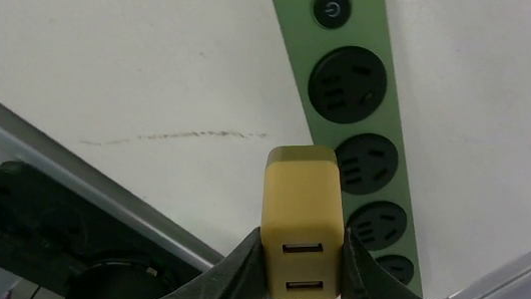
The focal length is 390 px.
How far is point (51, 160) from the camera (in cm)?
21.3
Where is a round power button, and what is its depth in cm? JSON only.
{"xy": [333, 8], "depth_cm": 16.4}
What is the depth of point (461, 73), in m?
0.222
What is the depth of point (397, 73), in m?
0.216
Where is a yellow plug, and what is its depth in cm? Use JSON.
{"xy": [302, 220], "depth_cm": 12.4}
